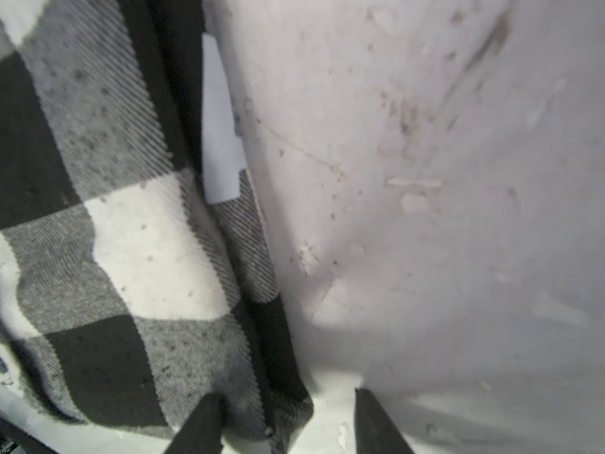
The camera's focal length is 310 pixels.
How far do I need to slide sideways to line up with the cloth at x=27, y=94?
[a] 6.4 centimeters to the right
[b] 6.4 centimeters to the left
b
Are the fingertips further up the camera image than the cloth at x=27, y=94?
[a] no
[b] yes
a
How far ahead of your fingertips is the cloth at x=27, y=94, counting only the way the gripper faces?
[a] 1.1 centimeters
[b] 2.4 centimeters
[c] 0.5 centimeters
b
